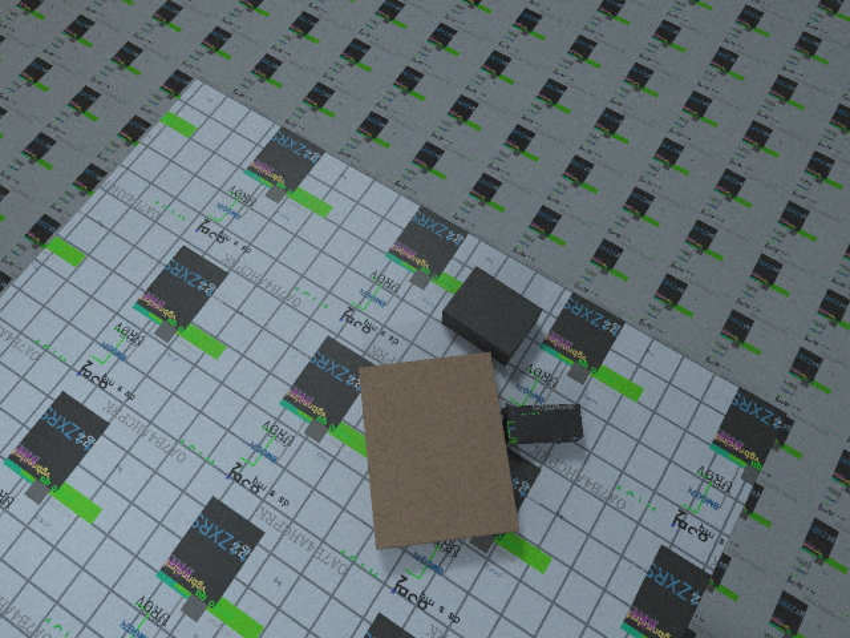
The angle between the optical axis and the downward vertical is 19°.
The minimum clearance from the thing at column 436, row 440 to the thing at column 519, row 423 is 0.6 cm.
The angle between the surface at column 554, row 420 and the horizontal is 0°.
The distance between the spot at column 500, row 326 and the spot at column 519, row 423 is 12.8 cm.
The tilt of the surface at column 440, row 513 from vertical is 90°.
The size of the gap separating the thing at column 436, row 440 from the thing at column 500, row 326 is 0.8 cm.
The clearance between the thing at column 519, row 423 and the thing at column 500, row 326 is 6.3 cm.
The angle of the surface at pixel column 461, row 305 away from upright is 90°.
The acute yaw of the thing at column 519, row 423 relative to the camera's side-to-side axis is 2°.
